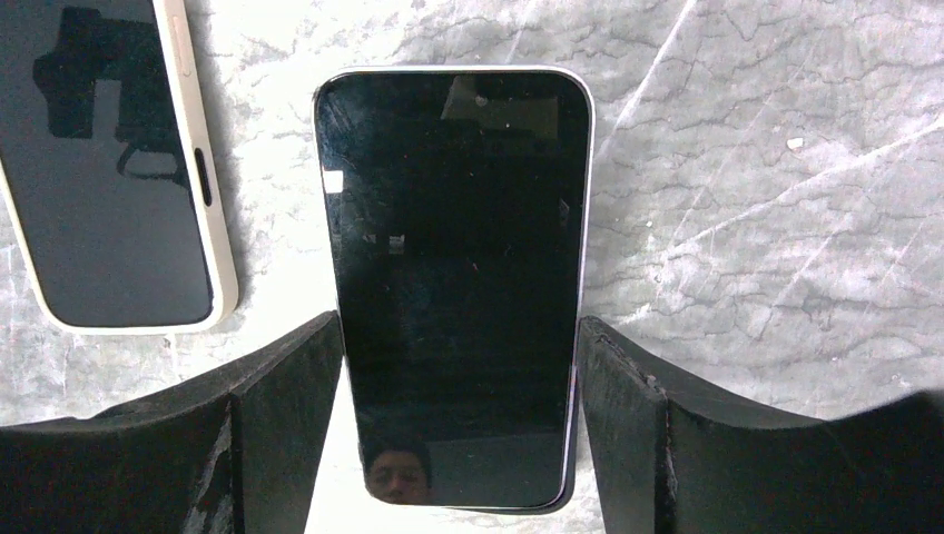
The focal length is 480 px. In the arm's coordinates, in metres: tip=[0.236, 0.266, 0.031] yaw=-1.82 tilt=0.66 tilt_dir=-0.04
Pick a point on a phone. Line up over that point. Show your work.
Phone: at (456, 144)
Where the gripper would land: (462, 325)
Error right in the image ≈ 0.000 m
Error up in the image ≈ 0.055 m
Image right, in the arm's axes = (cos(yaw), sin(yaw)) = (cos(-1.82), sin(-1.82)) = (-0.247, -0.969)
Image up, in the arm's axes = (-sin(yaw), cos(yaw)) = (0.969, -0.247)
Move = error right × image right + error up × image up = 0.000 × (-0.247, -0.969) + 0.055 × (0.969, -0.247) = (0.053, -0.014) m
Target = tip + move = (0.236, 0.266) + (0.053, -0.014) = (0.289, 0.252) m
Distance to move = √(0.053² + (-0.014)²) = 0.055 m
Lined up before the move (within 0.02 m)? 0.055 ≥ 0.02, so no
